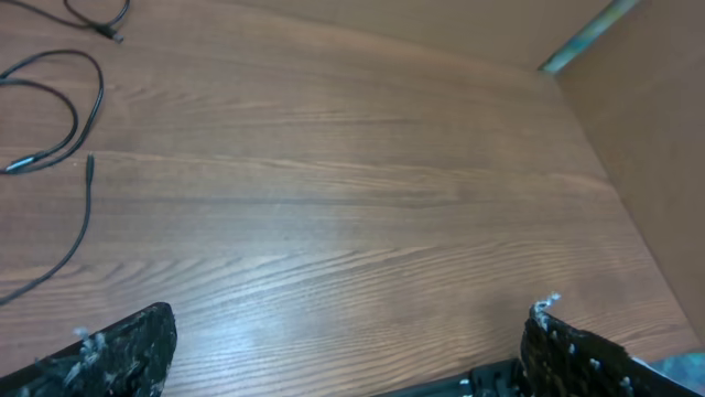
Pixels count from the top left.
Point (388,24) or point (235,227): which one is farther away from the camera?
point (388,24)
Which one's nearer, point (396,307) or point (80,207)?
point (80,207)
How far back from the lens is point (372,369) (meters)? Leave out the unit.
0.50
Distance between point (235,227) and point (388,24) please
Measure in meters. Leave out the unit.
0.62
